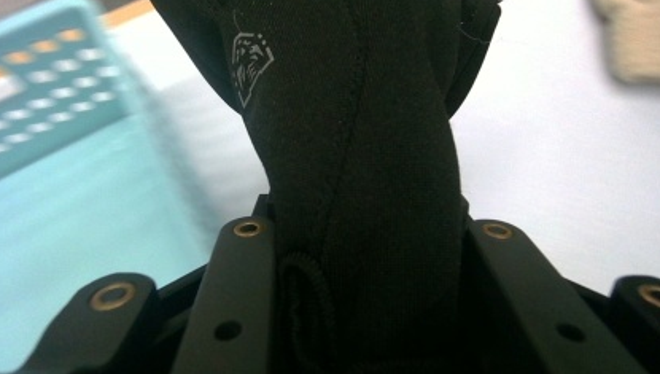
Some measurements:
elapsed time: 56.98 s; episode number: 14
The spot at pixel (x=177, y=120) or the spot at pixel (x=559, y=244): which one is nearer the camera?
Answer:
The spot at pixel (x=559, y=244).
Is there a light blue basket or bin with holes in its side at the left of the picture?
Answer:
Yes, there is.
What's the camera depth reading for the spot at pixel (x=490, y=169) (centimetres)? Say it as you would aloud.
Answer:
Twenty-three centimetres.
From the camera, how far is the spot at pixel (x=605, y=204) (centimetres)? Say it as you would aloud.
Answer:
Twenty-two centimetres.
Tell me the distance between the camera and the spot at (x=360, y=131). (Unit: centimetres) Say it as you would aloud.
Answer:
Seven centimetres.
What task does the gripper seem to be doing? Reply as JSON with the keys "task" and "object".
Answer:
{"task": "holding or moving an item", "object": "black fabric item"}
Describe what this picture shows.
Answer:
A dark gripper holds a black fabric item with a small grey logo above a white surface, with a light blue perforated bin on the left and a blurry beige object at the top right.
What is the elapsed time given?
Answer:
56.98 s
